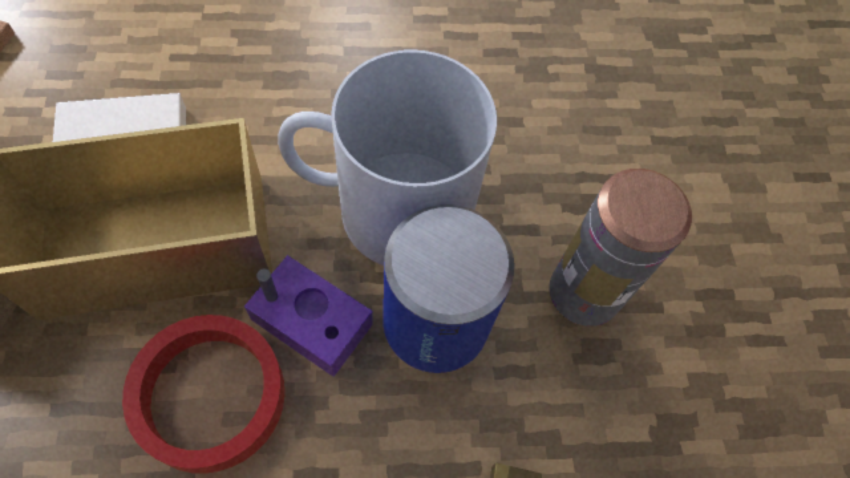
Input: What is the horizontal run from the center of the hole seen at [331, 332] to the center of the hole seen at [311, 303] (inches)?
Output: 1.0
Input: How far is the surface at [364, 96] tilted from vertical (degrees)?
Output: 0
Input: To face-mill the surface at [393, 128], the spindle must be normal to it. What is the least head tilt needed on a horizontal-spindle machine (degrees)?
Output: 0
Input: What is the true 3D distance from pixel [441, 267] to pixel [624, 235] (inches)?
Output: 4.0
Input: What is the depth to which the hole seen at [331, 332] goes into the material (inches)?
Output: 0.6
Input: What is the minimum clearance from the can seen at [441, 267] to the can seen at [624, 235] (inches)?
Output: 1.9
